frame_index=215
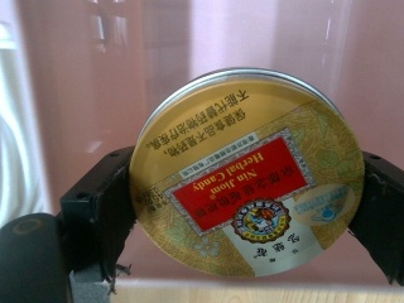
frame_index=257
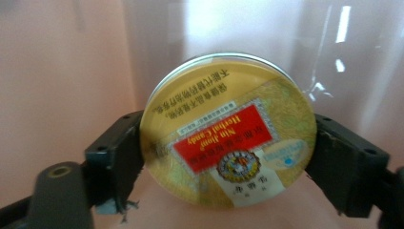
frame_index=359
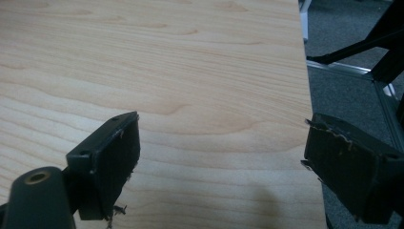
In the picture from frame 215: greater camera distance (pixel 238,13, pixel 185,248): Pixel 238,13.
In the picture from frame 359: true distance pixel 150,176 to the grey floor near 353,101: 1143 millimeters.
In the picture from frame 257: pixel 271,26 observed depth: 114 millimeters.
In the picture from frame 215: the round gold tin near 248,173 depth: 78 millimeters.
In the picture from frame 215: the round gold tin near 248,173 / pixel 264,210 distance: 13 millimeters.
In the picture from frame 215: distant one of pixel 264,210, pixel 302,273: Pixel 302,273.
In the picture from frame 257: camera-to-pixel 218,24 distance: 119 millimeters.
